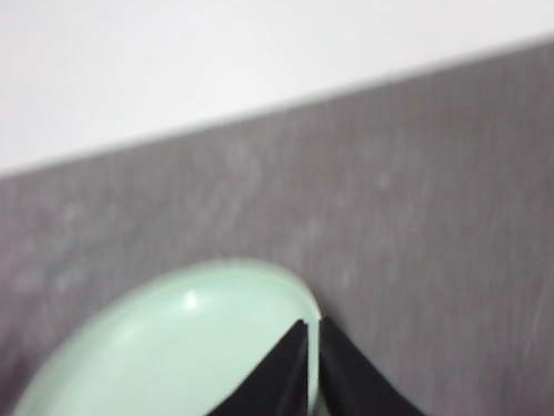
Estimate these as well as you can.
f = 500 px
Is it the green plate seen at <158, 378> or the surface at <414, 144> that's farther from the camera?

surface at <414, 144>

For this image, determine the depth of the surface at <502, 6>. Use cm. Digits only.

62.8

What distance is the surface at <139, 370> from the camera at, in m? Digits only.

0.352

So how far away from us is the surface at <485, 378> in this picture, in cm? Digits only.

26.0

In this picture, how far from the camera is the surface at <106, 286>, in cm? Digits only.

47.3

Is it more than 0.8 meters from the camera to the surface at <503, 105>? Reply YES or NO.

NO

